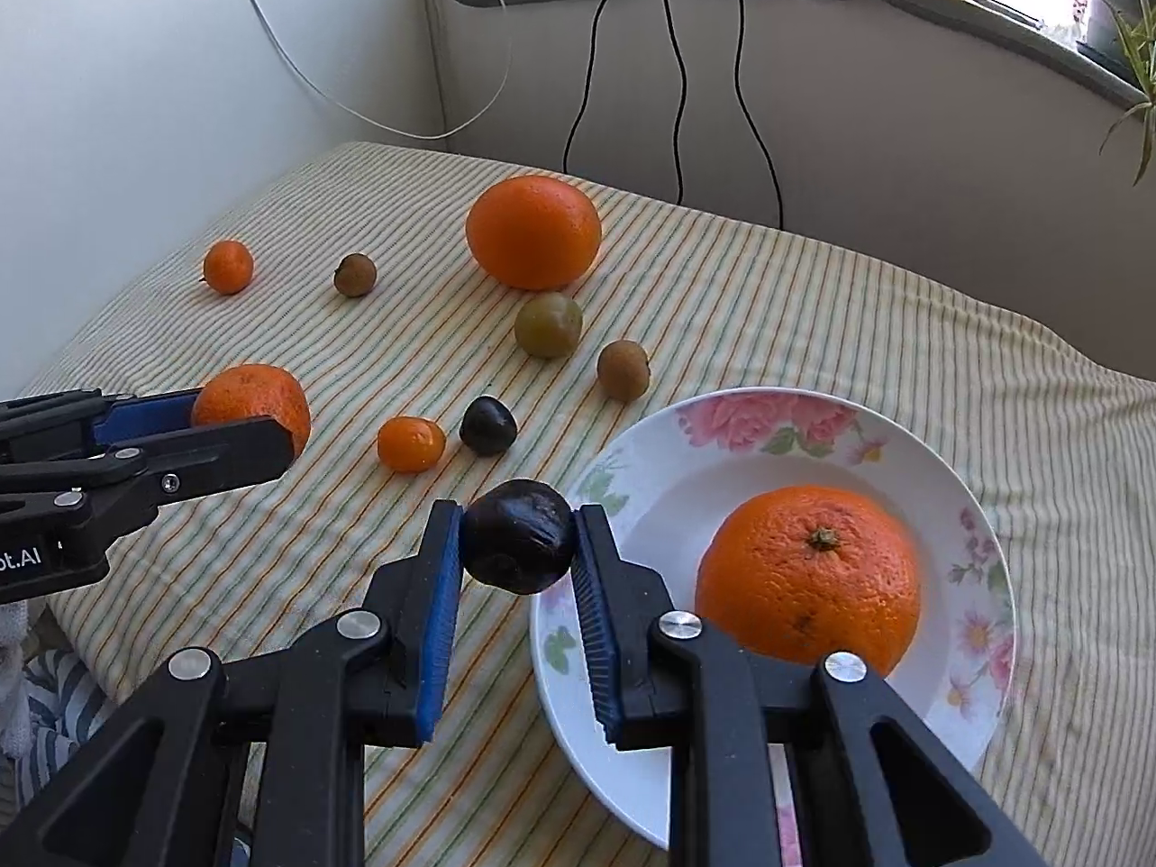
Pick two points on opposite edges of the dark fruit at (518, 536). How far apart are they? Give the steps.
Physical span ≈ 2.7 cm
Endpoints: (518, 479), (518, 595)
Span in pixels = 595 - 479 = 116 px
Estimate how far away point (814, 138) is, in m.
0.41
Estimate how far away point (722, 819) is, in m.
0.04
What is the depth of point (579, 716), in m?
0.14
